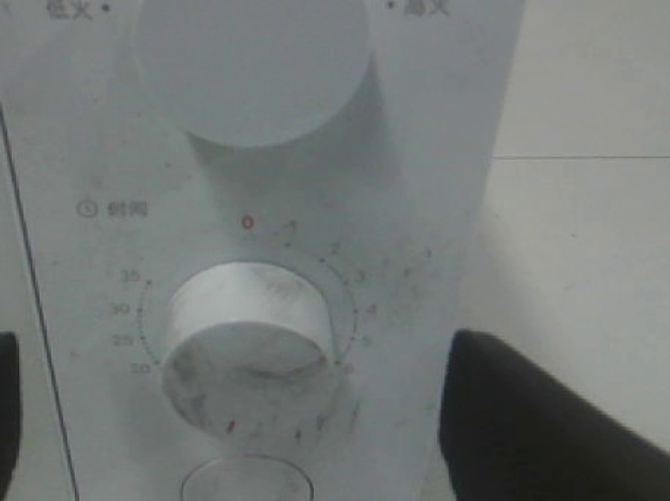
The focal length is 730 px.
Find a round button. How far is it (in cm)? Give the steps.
Position in the image: (248, 494)
Endpoints: (181, 496), (311, 496)
Size in pixels = 311 - 181 = 130 px
Real size ≈ 3.6 cm
Depth = focal length * real size / size in pixels = 730 * 3.6 / 130 = 20.2 cm
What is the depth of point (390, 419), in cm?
18.5
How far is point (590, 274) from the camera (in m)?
0.356
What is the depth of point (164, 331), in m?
0.160
